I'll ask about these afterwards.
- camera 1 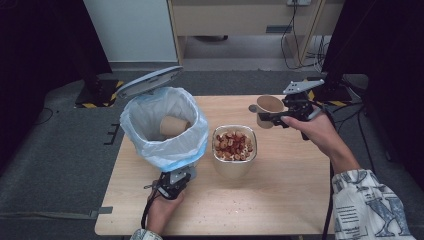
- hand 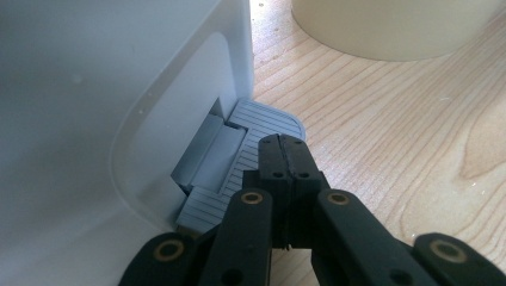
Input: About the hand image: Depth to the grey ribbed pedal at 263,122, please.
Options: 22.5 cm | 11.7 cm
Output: 11.7 cm
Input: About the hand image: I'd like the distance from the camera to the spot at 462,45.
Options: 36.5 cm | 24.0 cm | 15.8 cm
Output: 15.8 cm
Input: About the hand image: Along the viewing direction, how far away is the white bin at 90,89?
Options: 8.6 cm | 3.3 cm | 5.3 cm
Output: 5.3 cm
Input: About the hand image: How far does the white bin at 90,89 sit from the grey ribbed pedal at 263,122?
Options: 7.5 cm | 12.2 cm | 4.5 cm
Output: 7.5 cm
